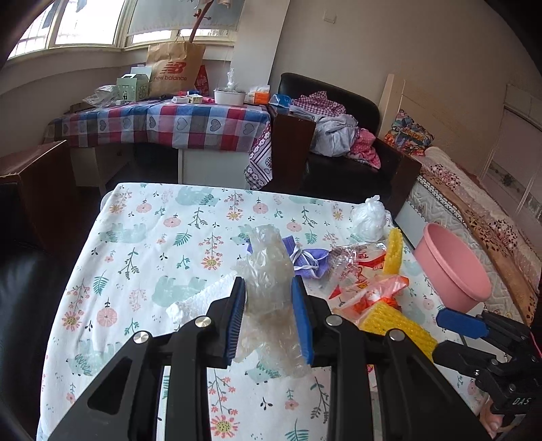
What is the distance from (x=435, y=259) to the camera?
28.1cm

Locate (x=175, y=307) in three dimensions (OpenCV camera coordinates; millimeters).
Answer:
(-83, 68, 162)

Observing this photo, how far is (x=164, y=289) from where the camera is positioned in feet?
0.611

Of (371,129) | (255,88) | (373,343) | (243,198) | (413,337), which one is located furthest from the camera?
(371,129)

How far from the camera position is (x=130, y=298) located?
166 mm

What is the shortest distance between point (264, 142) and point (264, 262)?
0.836 m

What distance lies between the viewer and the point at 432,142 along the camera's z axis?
124.2 cm

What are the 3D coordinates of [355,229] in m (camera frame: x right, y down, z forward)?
(0.141, -0.002, 0.323)

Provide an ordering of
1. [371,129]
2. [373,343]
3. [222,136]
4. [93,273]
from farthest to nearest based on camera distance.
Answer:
[371,129], [222,136], [93,273], [373,343]

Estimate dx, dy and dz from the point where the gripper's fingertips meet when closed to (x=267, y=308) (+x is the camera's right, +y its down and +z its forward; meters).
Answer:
(-0.001, 0.010, -0.015)

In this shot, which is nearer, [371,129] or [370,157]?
[370,157]

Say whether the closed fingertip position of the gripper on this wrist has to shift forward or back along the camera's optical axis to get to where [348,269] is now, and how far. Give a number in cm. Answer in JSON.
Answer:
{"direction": "forward", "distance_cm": 7.3}

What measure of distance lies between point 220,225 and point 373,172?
1099 mm

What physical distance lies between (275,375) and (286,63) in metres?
1.666

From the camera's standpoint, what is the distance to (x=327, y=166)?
959 mm

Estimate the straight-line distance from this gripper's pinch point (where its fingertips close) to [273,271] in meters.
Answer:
0.015

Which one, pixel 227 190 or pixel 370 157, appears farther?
pixel 370 157

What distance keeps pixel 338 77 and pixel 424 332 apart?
1.716m

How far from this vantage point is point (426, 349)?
0.371ft

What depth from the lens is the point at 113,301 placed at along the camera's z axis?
156 millimetres

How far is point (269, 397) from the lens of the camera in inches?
5.12

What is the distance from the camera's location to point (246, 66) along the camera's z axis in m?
1.079

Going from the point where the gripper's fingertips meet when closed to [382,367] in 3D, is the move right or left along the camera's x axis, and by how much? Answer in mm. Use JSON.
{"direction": "right", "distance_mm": 43}

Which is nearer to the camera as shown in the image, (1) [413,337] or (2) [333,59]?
(1) [413,337]

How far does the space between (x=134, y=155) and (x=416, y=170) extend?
75.11 inches

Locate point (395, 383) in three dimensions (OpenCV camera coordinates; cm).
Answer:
(4.1, 4.9, 4.4)

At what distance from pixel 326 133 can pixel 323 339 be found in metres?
1.096
